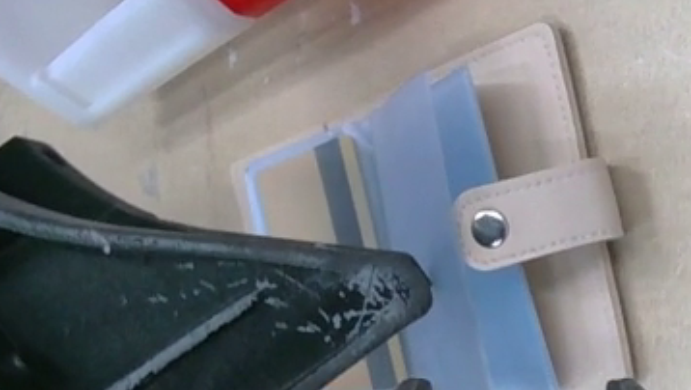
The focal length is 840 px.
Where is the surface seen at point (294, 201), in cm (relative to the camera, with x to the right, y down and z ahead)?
(-1.7, 0.3, 31.0)

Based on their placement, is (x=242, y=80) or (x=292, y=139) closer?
(x=292, y=139)

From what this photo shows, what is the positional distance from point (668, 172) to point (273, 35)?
0.168m

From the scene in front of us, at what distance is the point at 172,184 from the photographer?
389 millimetres

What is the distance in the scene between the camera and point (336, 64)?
0.992ft

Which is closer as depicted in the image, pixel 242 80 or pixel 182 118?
pixel 242 80

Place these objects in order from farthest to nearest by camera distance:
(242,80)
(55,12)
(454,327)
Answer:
(55,12) → (242,80) → (454,327)

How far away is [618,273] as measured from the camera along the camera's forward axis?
0.724 ft

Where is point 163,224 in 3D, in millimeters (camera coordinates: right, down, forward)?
(-46, 9, 234)

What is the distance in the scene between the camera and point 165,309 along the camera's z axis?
0.598 ft

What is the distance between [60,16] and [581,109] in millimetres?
231

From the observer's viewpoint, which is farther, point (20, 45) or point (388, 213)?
point (20, 45)

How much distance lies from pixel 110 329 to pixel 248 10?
13.1 cm

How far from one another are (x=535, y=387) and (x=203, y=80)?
19.9 cm

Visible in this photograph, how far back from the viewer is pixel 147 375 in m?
0.176

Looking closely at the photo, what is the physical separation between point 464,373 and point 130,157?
219 millimetres

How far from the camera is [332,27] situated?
0.991ft

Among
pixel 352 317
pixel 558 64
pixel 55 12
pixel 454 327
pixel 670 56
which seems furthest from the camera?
pixel 55 12

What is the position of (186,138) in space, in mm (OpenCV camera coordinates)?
(-63, -22, 377)

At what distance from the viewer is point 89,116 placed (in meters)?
0.365

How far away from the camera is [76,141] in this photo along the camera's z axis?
17.71 inches

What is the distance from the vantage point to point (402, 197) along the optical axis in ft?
0.858

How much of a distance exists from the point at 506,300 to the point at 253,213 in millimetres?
127
